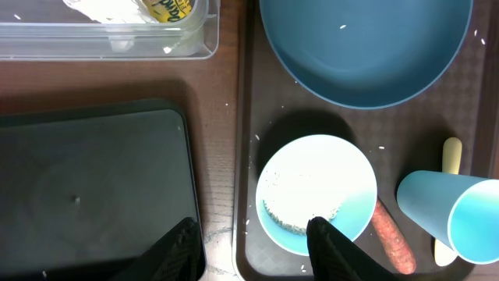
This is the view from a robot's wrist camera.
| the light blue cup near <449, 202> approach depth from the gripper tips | 102 millimeters |
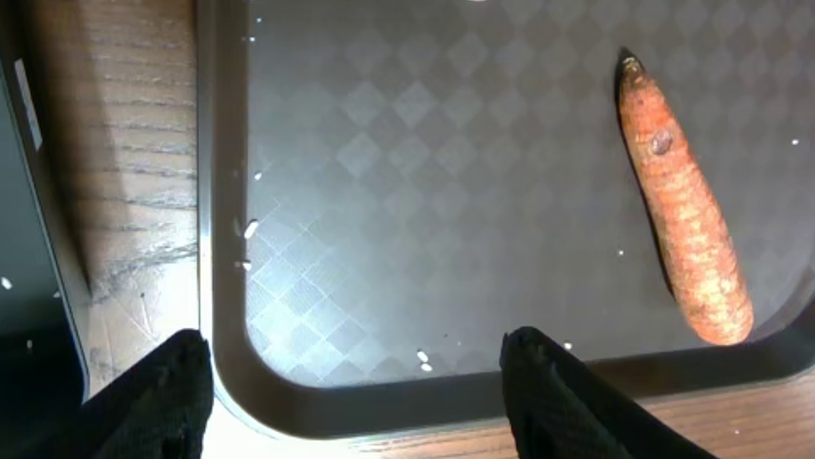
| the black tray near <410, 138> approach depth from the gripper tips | 105 millimeters |
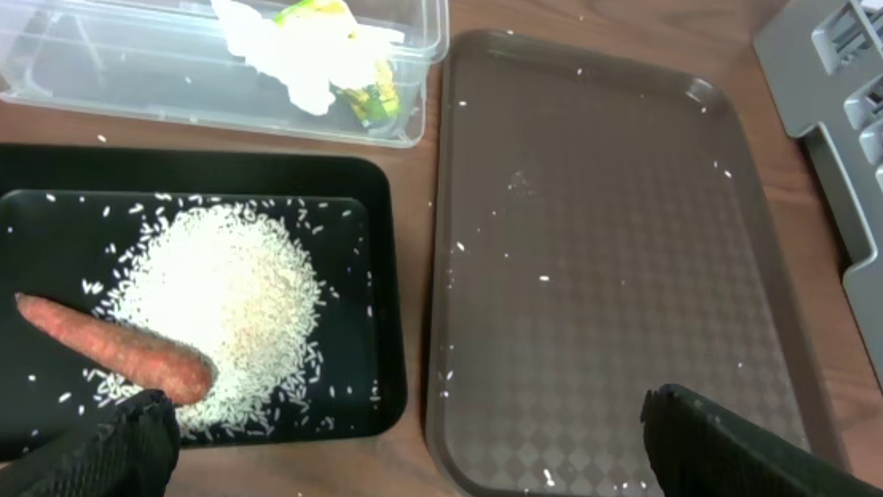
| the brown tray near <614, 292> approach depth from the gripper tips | 269 millimeters |
